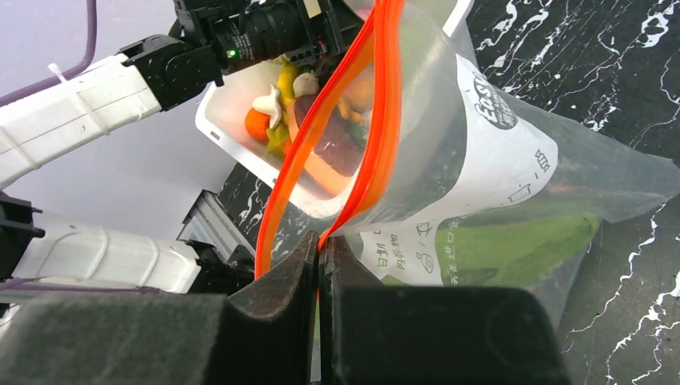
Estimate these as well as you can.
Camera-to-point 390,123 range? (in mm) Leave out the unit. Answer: 118
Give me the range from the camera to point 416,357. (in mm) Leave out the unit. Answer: 30
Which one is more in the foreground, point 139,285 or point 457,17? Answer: point 457,17
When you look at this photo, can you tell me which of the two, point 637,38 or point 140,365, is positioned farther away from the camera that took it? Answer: point 637,38
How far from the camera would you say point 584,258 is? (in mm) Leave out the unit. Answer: 353
